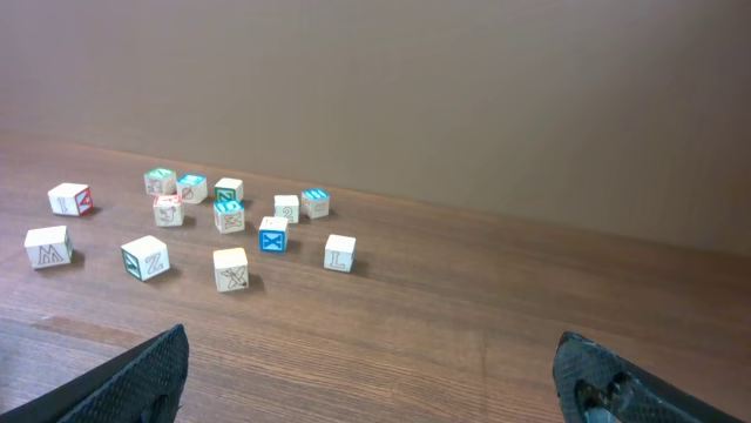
sideways alignment to the pale cube @ column 48, row 244 = Left: 31.9 cm.
sideways alignment to the blue-faced cube @ column 272, row 230 = Left: 11.7 cm.
fingers to the pale cube @ column 48, row 244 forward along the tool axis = 24.8 cm.
